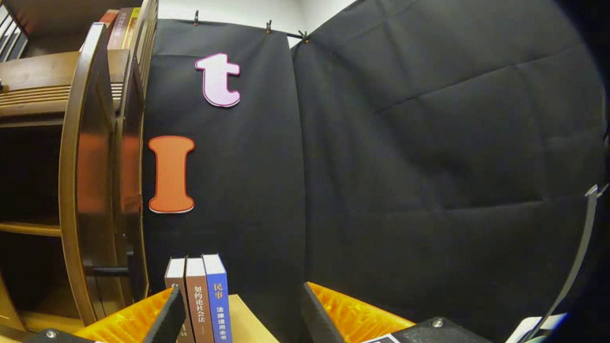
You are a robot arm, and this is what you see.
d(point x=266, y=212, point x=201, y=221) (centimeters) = 27.1
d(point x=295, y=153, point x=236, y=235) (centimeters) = 46.7
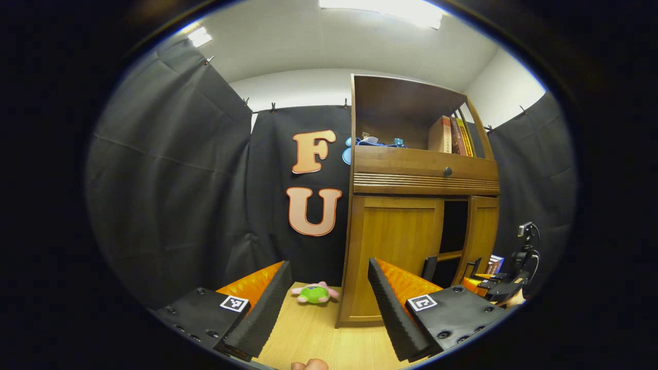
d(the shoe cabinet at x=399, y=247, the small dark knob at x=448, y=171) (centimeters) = 29.9
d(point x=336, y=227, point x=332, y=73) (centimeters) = 202.0
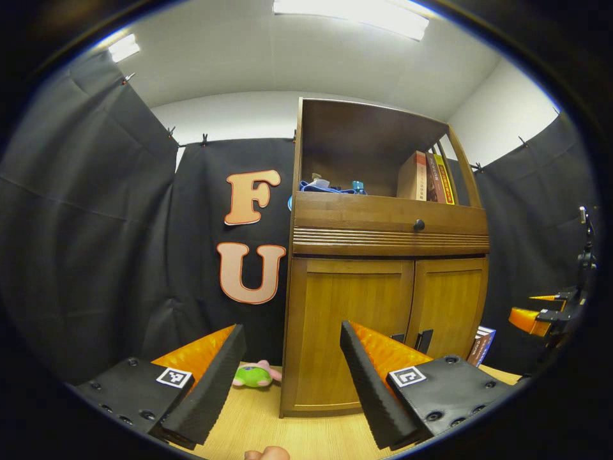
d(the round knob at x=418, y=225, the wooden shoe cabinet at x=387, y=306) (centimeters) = 22.6
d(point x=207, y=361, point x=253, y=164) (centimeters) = 110.5
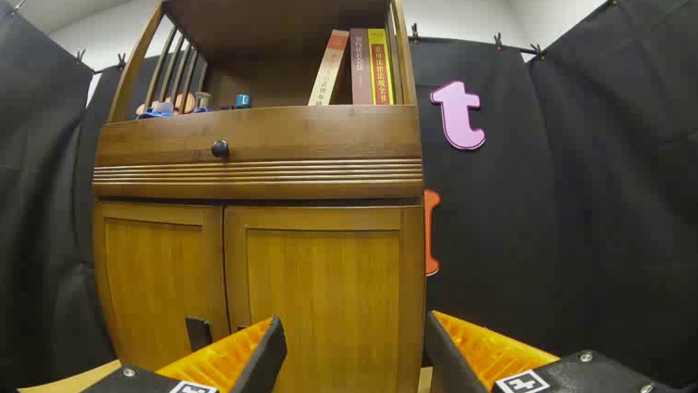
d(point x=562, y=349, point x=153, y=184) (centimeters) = 134.0
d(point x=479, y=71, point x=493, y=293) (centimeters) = 95.8
